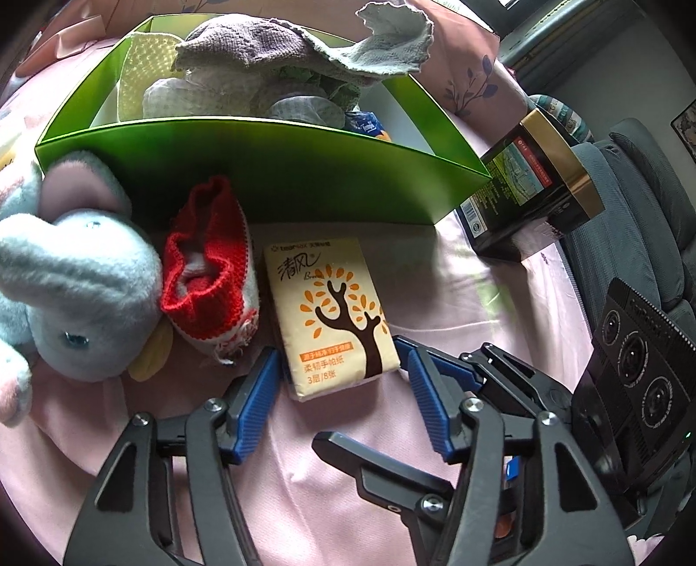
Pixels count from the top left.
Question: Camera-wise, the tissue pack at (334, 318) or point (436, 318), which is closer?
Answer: The tissue pack at (334, 318) is in front.

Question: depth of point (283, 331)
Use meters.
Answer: Its depth is about 0.11 meters.

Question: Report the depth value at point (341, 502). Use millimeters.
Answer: Around 100 millimeters.

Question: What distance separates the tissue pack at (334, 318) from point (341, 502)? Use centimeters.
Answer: Roughly 9 centimeters.

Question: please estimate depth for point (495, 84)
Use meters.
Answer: Around 0.43 meters.

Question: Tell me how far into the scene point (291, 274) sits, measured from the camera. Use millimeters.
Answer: 118 millimeters from the camera.

